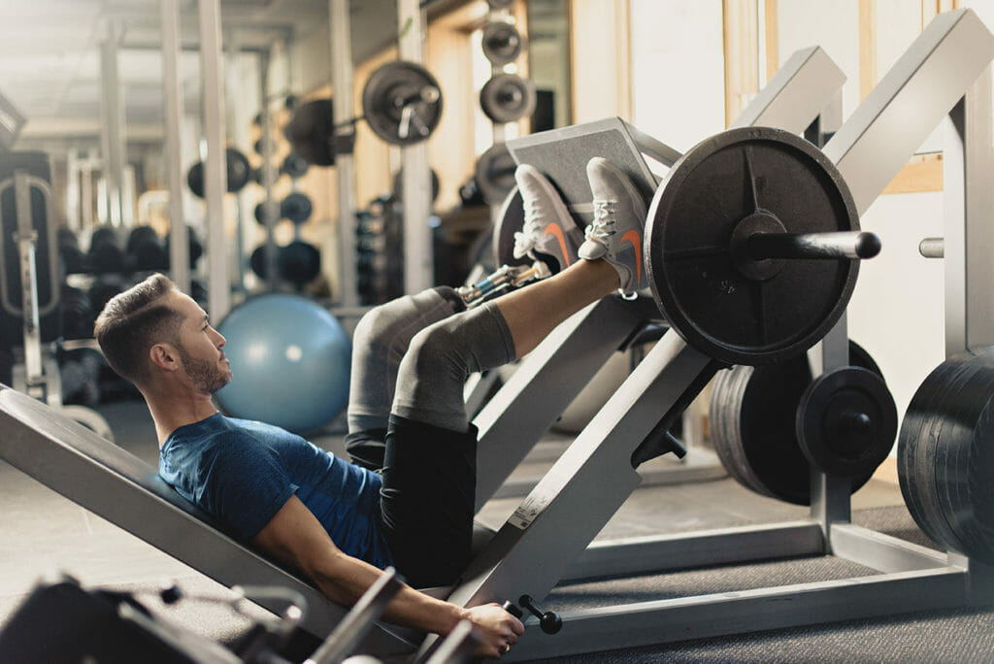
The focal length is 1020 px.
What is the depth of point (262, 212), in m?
7.36
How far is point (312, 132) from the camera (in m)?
5.89
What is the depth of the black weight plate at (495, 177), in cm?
507.4
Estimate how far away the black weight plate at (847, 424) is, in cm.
247.3
